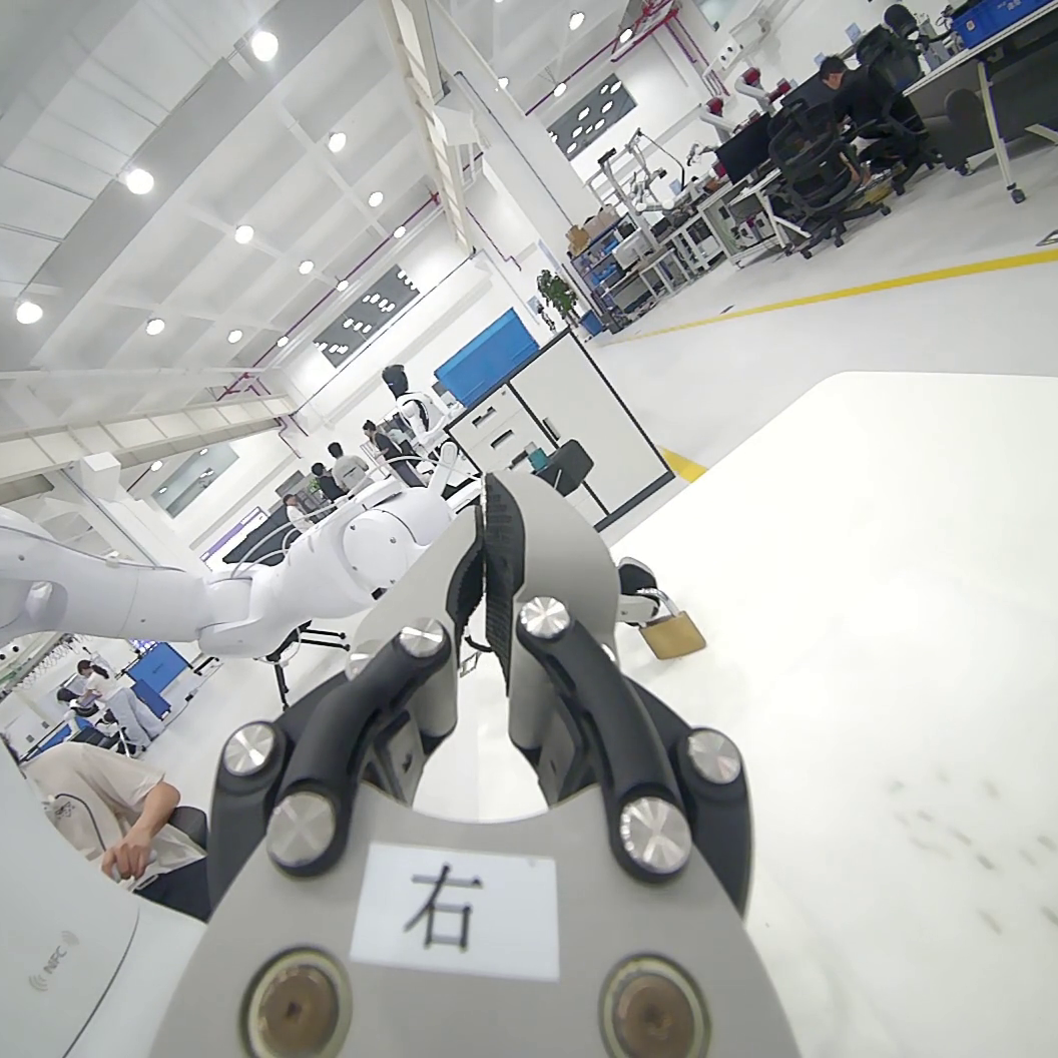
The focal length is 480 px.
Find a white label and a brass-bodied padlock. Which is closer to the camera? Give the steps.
White label: pixel (432, 909), depth ≈ 5.0 cm
Brass-bodied padlock: pixel (672, 633), depth ≈ 39.3 cm
Depths: 5.0 < 39.3
Closer: white label
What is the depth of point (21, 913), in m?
0.274
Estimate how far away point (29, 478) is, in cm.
429.4
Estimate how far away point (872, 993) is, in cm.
16.6
